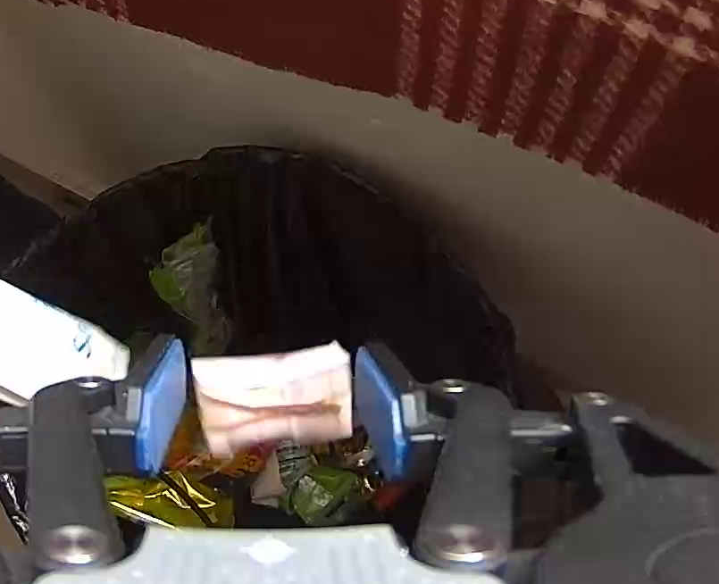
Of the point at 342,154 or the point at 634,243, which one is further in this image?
the point at 342,154

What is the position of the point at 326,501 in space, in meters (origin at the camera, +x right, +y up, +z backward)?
(-0.019, -0.138, -0.421)

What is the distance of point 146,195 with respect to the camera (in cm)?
37.7

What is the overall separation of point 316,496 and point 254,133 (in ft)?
0.784

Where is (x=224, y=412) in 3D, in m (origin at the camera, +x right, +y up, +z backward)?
(-0.028, -0.026, -0.137)

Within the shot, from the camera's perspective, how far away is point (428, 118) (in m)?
0.319

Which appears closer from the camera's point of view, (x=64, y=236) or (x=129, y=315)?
(x=64, y=236)

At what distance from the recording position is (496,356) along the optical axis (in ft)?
1.120

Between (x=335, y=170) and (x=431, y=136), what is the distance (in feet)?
0.202

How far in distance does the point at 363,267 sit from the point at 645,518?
0.346 m

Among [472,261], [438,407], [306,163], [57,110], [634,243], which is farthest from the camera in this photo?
[57,110]

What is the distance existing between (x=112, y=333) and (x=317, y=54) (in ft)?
0.929

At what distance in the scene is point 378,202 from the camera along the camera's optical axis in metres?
0.362

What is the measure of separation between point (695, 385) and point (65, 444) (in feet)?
1.532

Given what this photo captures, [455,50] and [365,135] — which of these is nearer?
[455,50]

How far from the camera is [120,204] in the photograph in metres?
0.373

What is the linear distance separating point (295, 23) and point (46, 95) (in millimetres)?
399

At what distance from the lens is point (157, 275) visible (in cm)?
40.3

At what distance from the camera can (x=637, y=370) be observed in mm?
462

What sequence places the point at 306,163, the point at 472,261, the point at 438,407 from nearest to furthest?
the point at 438,407 → the point at 306,163 → the point at 472,261

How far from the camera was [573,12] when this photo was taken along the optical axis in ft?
0.529

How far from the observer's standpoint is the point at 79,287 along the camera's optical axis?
0.389 metres

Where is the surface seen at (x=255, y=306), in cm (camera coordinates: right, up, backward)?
(-6.9, -1.0, -44.1)
